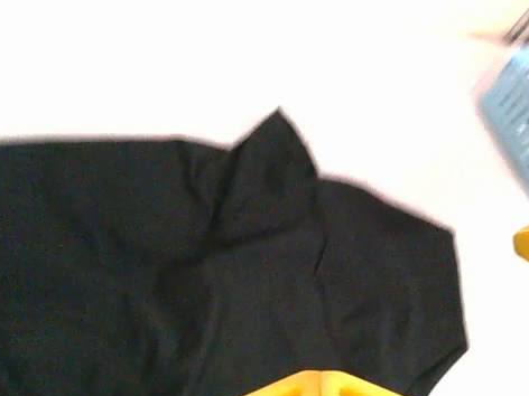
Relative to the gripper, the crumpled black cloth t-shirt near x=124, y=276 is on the left.
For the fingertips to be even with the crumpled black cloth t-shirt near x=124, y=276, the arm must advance 20 cm.
